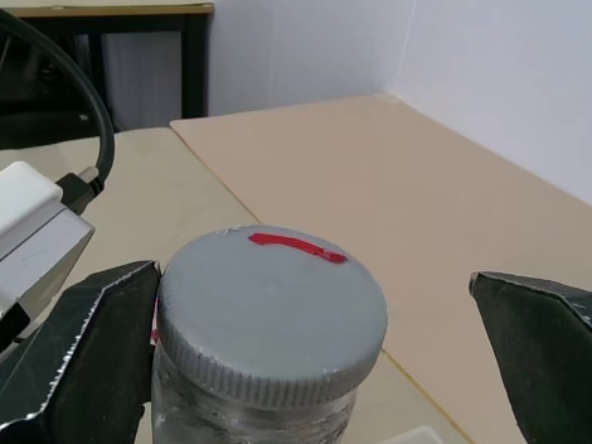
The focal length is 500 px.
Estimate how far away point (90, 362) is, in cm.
6.6
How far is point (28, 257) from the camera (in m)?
0.11
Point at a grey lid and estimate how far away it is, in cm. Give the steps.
Pixel: (275, 326)
Endpoints: (160, 290), (381, 345)
Apparent size = sqrt((381 - 160)^2 + (345 - 290)^2) = 228 px
Physical size ≈ 4.0 cm
Depth = focal length * physical size / apparent size = 500 * 4.0 / 228 = 8.8 cm
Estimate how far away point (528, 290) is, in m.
0.08
